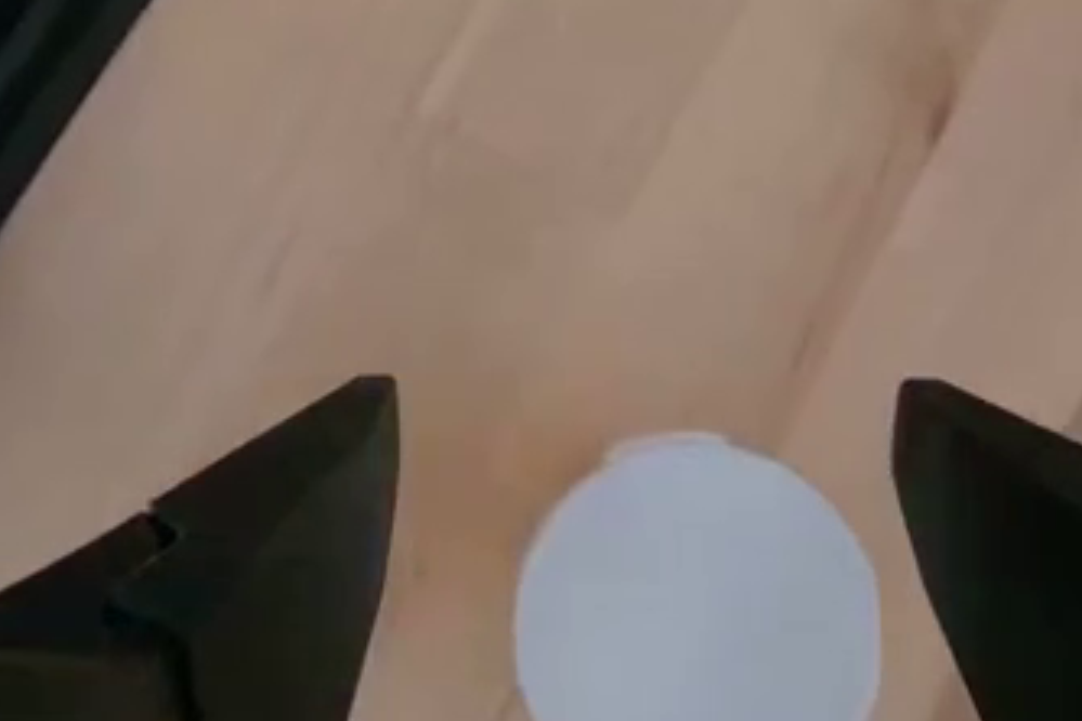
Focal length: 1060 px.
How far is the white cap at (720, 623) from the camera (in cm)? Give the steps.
Physical size ≈ 4.4 cm
Opposite edges: (515, 623), (878, 623)
Size in pixels = 878 - 515 = 363 px
Depth = focal length × physical size / size in pixels = 1060 × 4.4 / 363 = 12.8 cm
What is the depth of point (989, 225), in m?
0.205
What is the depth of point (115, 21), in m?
0.209
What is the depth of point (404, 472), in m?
0.196
